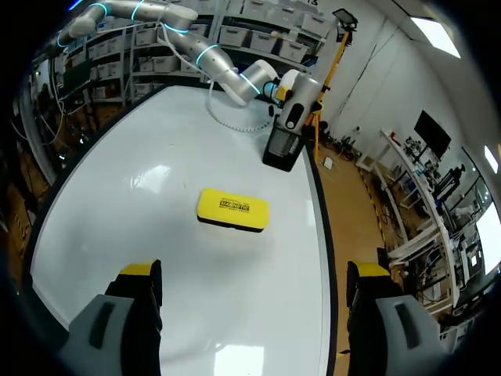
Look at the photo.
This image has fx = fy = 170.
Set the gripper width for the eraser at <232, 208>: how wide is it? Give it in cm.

Around 5.5 cm.

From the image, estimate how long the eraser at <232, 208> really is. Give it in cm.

Around 11.5 cm.

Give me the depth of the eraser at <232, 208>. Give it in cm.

Around 25.5 cm.

